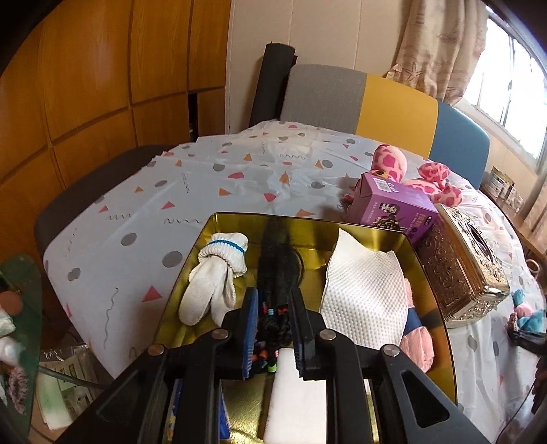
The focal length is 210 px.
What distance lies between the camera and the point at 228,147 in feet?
1.903

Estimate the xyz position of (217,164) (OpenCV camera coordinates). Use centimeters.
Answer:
(-13.4, -18.2, 48.4)

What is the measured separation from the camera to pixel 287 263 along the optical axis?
0.765 ft

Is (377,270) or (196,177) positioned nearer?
(377,270)

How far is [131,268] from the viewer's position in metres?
0.256

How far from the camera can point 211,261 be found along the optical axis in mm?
226

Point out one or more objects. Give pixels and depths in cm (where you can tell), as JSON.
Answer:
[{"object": "purple box", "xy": [393, 208], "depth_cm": 24.6}, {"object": "ornate box", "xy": [462, 270]}, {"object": "white cloth", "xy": [366, 287], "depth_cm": 21.7}, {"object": "black hairpiece", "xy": [277, 260], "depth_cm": 23.4}, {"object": "white glove", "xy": [214, 282], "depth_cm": 20.9}, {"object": "gold tin", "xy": [429, 270]}]

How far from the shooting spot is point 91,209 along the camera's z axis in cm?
35.2

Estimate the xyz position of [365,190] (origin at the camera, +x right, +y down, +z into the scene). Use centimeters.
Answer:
(13.0, -6.6, 26.4)

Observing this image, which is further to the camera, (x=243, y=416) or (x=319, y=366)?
(x=243, y=416)

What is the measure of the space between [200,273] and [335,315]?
0.146m

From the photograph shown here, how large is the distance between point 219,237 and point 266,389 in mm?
179

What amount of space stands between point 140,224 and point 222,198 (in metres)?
0.164

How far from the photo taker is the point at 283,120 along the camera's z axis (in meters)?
0.943

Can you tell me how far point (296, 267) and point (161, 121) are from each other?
3.319 ft

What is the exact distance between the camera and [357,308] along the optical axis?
0.187 metres

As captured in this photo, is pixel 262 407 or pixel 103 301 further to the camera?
pixel 103 301

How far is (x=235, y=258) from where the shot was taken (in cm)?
23.2
